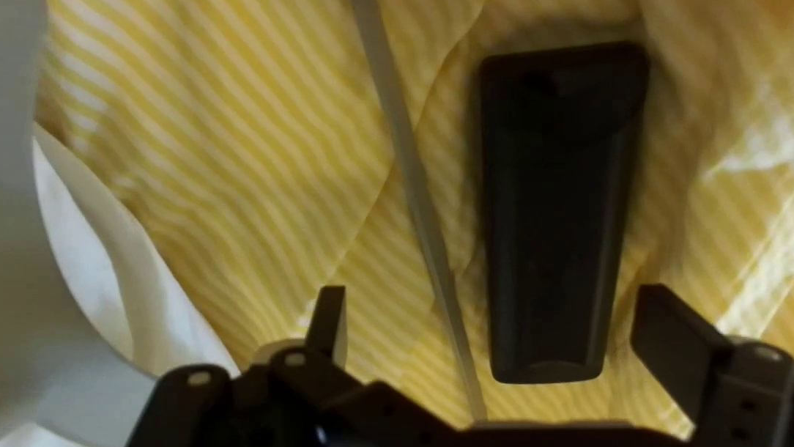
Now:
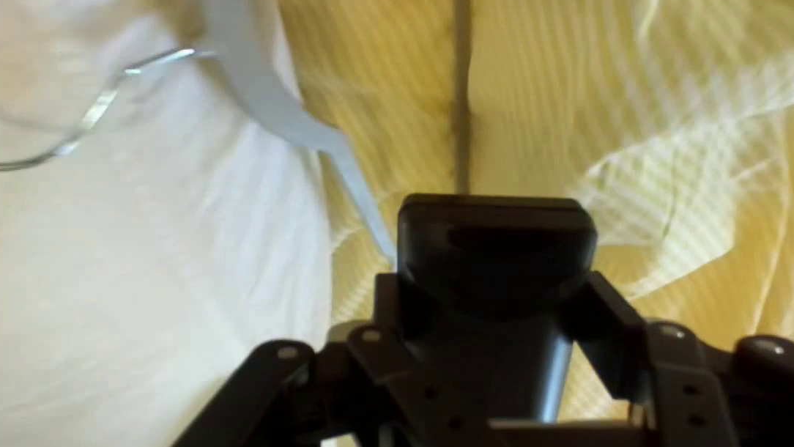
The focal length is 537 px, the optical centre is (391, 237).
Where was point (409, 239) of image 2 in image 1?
moved
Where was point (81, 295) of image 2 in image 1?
out of view
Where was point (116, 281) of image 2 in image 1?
out of view
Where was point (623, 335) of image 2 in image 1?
on the gripper
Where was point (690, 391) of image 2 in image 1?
on the gripper
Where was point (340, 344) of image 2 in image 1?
on the gripper
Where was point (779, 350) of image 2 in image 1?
on the gripper
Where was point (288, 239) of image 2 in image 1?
out of view
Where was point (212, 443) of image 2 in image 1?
on the gripper
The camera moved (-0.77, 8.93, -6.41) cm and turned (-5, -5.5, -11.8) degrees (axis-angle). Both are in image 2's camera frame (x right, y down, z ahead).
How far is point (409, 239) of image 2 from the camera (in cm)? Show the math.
Same point in image 1: it moved, so can't triangulate
Depth ≈ 15.5 cm
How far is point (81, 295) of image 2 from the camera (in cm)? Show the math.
Same point in image 1: out of view, so can't triangulate
Depth ≈ 22.1 cm
